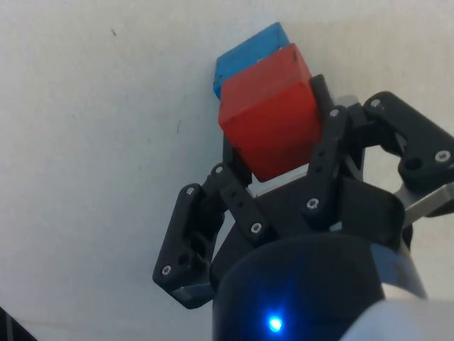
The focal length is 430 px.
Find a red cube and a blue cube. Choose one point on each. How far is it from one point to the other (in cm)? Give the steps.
Red cube: pixel (274, 133), depth ≈ 20.3 cm
Blue cube: pixel (270, 39), depth ≈ 27.4 cm
Gap across the image ≈ 6.7 cm
Depth gap = 27.4 − 20.3 = 7.1 cm
Distance = √(gap across the image² + depth gap²) = √(6.7² + 7.1²) = 9.8 cm
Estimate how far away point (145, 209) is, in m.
0.407
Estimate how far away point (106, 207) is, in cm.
40.8
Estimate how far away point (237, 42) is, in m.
0.301
